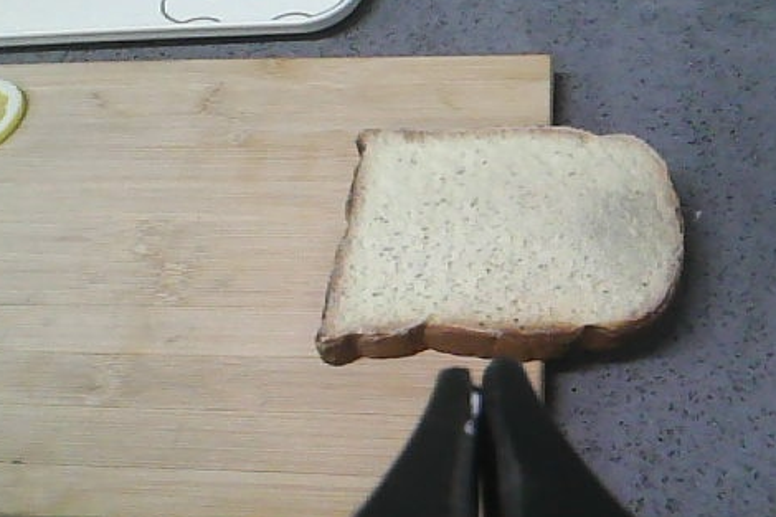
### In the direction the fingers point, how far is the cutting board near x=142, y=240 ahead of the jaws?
0.233 meters

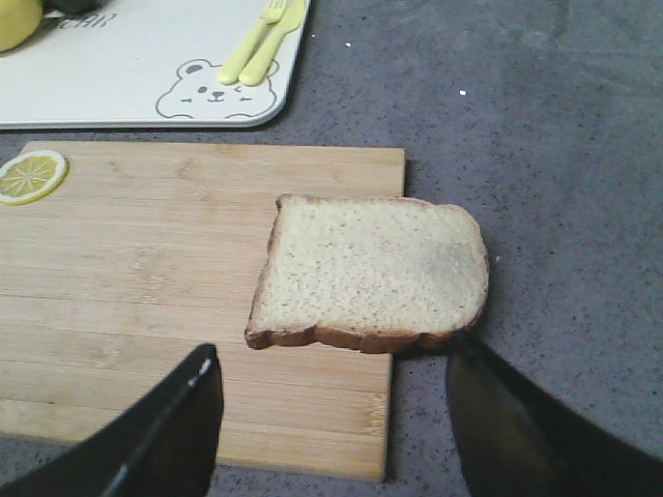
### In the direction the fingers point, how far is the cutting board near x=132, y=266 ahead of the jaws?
0.222 meters

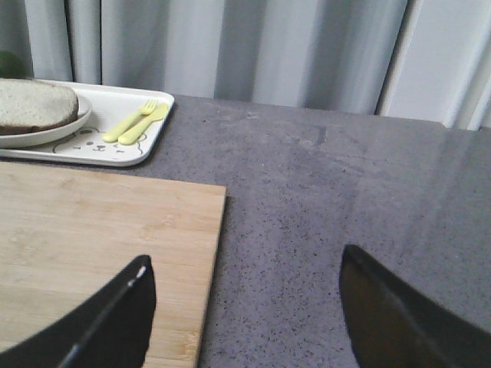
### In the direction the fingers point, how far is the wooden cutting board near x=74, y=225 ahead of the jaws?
0.222 meters

